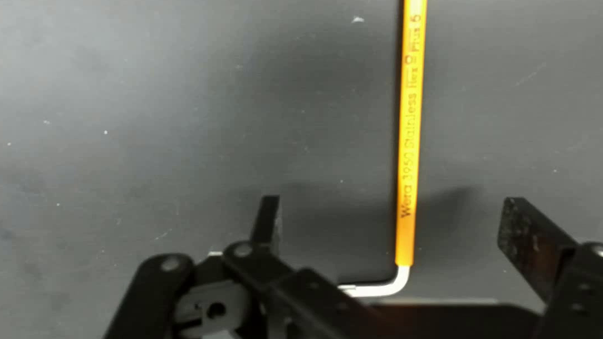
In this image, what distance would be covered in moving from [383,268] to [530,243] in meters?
0.072

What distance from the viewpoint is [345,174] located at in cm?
17.4

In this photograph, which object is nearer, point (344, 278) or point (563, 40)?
point (563, 40)

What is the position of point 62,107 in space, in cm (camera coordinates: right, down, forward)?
(-9.2, -2.4, 16.2)

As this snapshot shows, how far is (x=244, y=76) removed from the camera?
159 mm

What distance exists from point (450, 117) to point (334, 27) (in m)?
0.060

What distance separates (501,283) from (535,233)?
0.076m

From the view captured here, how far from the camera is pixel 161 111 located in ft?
0.535

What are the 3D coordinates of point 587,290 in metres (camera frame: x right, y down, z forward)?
(0.064, 0.027, 0.089)

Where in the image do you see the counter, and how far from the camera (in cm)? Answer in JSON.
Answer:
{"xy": [124, 184], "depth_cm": 17.4}

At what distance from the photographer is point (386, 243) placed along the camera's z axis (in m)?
0.187

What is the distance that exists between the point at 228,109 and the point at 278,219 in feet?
0.166

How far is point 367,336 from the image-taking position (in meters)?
0.075

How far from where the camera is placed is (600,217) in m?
0.185

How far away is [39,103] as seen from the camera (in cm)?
16.1

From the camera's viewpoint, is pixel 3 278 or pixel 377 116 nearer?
pixel 377 116

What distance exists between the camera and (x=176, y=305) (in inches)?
3.78

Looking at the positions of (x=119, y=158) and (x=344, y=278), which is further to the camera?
(x=344, y=278)

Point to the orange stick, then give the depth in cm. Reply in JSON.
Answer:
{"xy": [408, 145], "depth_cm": 16.6}
